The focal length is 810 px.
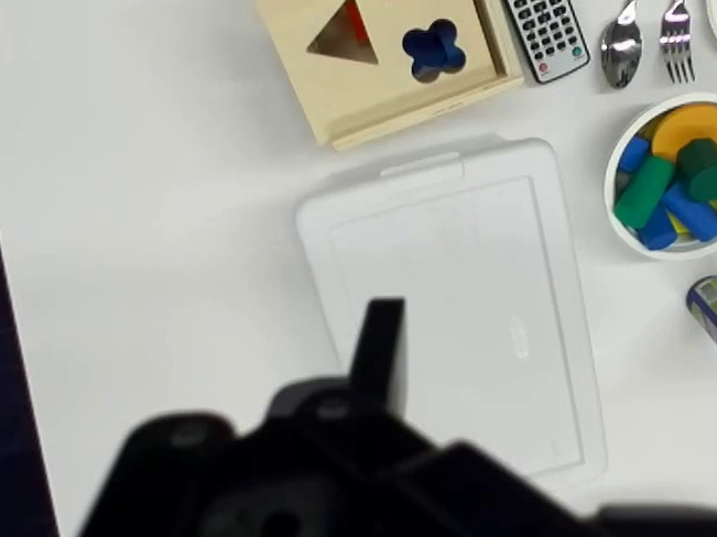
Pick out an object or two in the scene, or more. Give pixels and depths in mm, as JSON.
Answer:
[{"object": "round white bowl", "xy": [683, 253], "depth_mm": 691}, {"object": "milky plastic box", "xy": [464, 282], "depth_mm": 633}, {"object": "shiny metal spoon", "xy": [622, 51], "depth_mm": 648}, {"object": "pale wooden cube", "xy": [384, 15], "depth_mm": 553}]

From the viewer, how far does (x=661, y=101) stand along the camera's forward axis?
69.2 centimetres

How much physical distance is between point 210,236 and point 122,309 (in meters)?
0.11

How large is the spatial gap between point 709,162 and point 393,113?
269 millimetres

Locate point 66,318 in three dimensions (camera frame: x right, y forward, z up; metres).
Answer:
(-0.258, 0.770, -0.044)

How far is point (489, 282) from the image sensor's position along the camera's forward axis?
0.63m

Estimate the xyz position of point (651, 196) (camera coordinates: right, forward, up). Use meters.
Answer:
(0.246, 0.654, 0.061)

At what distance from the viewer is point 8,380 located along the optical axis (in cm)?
163.6

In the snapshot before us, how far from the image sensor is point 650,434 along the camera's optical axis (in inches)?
33.21

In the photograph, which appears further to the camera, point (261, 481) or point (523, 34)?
point (523, 34)

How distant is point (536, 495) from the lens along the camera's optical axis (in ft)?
0.29

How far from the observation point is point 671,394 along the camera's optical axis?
2.699 feet

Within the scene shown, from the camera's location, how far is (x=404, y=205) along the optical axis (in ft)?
1.97

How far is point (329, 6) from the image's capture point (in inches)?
21.67

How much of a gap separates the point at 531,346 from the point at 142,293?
352 millimetres

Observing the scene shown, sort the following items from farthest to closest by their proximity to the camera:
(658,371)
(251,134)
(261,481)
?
(658,371) → (251,134) → (261,481)

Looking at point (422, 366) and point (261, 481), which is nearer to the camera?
point (261, 481)

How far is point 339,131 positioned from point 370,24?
0.08 meters
